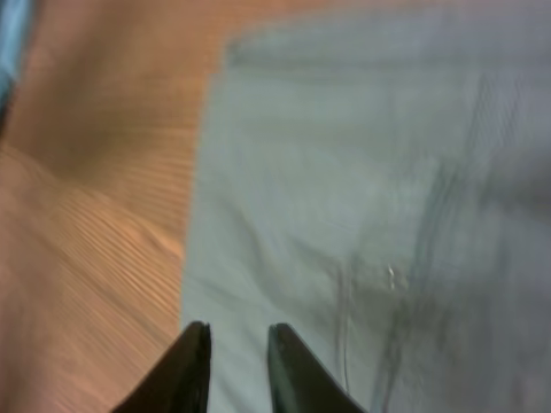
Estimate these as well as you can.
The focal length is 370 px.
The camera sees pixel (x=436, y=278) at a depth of 194 mm.
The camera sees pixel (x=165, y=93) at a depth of 294 mm.
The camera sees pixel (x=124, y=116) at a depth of 319 mm.
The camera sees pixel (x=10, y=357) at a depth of 401 mm.
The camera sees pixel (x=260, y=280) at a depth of 238 mm.
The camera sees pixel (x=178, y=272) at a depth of 279 mm.
